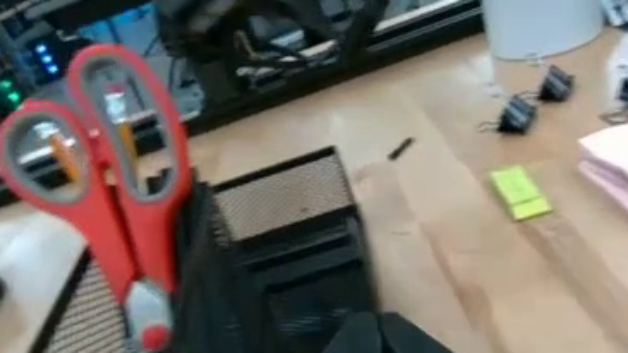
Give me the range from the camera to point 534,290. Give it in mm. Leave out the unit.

258

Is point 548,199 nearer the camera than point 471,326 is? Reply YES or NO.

NO

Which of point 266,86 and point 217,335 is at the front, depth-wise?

point 217,335

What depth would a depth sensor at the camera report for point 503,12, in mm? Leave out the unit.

485

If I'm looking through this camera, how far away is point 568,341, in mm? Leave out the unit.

227

